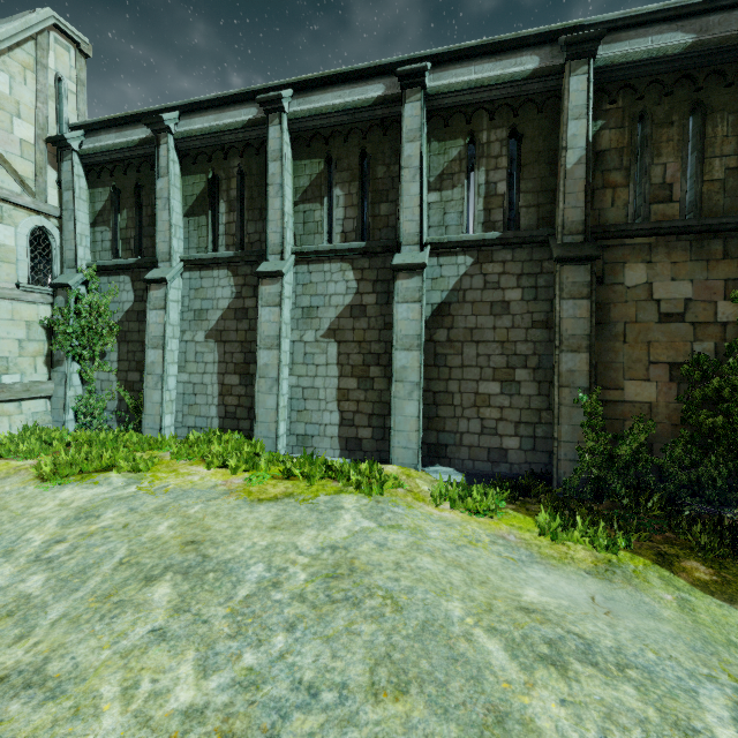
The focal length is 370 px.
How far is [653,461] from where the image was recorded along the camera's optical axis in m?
7.55

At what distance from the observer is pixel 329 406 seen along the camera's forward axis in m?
9.82

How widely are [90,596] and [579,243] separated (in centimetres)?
1011

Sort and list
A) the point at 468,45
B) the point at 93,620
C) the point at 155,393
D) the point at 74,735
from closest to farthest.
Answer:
the point at 74,735 → the point at 93,620 → the point at 468,45 → the point at 155,393

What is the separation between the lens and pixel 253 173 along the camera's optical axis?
416 inches

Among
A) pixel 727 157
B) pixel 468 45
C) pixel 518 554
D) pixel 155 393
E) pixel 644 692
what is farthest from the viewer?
pixel 155 393

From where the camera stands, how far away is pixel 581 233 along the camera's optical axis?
26.7 ft

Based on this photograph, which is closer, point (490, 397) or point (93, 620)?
point (93, 620)

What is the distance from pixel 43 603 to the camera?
4.05 m

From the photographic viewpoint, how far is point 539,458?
8.43 m

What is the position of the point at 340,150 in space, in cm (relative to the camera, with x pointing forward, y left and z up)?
(988, 76, 585)

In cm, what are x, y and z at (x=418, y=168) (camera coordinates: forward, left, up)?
(896, -119, 486)

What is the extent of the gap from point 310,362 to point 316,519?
5064 millimetres

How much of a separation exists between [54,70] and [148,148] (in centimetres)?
447

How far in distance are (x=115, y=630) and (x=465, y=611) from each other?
3325 mm

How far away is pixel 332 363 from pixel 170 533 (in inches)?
218

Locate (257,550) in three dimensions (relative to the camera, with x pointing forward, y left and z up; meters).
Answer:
(4.77, 1.44, -2.35)

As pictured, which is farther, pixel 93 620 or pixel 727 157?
pixel 727 157

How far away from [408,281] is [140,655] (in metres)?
7.86

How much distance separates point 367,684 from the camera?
2.86 meters

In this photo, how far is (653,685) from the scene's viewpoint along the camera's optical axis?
9.85 ft

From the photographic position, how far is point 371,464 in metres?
8.01

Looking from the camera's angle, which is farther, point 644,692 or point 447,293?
point 447,293
